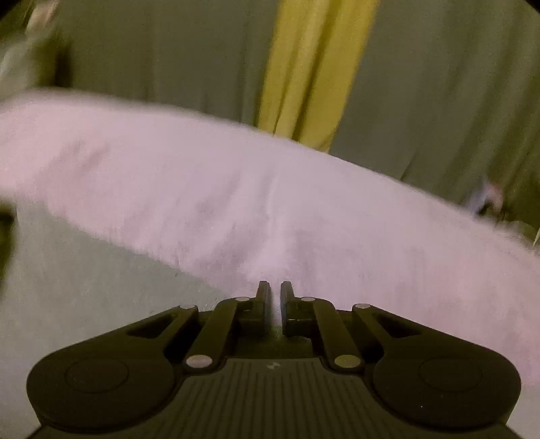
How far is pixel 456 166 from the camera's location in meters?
0.795

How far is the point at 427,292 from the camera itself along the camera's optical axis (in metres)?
0.163

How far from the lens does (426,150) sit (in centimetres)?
80.7

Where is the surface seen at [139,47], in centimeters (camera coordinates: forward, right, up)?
(81.7, -62.6, 85.2)

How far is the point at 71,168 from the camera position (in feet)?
0.557

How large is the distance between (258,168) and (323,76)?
2.580 feet

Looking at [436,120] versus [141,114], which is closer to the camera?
[141,114]

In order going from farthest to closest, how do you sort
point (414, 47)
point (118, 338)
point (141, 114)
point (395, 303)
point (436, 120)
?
point (436, 120), point (414, 47), point (141, 114), point (395, 303), point (118, 338)

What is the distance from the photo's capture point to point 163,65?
872 mm

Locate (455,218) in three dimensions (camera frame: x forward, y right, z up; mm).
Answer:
(228, 201, 14)

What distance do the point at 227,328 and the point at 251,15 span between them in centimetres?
99.5

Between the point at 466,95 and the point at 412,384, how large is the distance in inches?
39.04

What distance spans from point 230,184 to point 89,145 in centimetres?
15.9

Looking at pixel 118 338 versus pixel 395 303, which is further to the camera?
pixel 395 303

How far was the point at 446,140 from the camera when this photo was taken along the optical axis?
749 mm

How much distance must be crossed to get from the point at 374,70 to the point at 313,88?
240mm

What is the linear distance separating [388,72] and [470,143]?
41.7 cm

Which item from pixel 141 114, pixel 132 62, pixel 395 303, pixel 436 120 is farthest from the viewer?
pixel 132 62

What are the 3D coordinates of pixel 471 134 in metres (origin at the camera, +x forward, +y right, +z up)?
(0.683, 0.741, 0.364)

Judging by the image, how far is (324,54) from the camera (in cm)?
72.1

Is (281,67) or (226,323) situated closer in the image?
(226,323)

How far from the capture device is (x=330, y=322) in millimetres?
77

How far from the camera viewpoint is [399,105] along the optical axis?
737 mm
